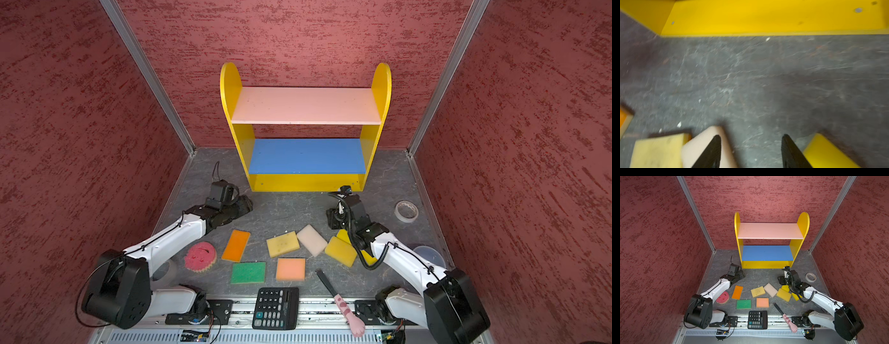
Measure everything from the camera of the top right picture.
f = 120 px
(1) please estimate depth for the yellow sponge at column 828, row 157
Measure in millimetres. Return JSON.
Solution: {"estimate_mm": 151}
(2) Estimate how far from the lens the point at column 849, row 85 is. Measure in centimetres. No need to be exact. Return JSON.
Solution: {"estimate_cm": 19}
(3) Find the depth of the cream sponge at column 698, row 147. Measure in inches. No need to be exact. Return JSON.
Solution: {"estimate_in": 8}
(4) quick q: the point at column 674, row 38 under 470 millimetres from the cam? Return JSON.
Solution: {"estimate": true}
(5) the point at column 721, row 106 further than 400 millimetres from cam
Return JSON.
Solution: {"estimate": false}
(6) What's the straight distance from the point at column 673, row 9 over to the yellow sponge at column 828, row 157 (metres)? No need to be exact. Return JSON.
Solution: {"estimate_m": 0.48}
